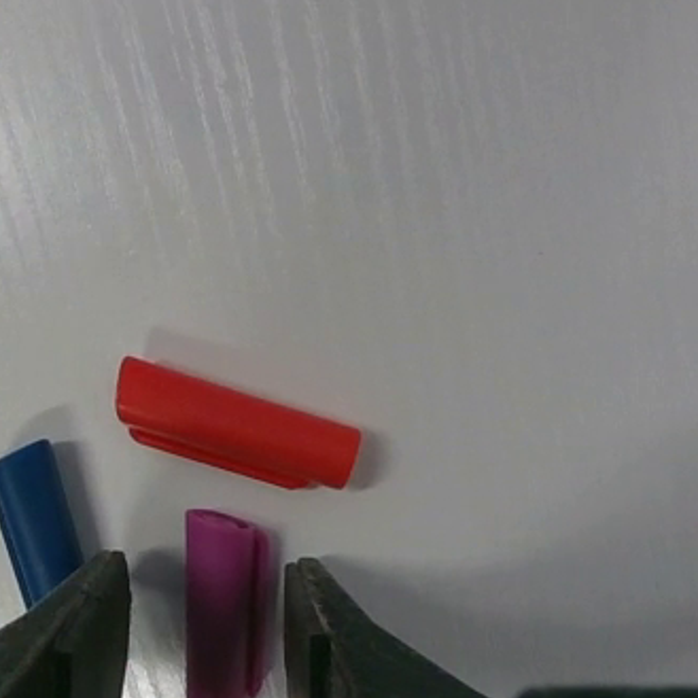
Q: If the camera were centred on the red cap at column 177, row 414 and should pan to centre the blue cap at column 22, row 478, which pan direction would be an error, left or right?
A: right
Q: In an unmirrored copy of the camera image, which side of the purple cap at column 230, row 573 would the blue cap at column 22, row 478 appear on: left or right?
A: left
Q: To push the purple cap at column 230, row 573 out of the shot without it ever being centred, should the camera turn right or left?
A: right
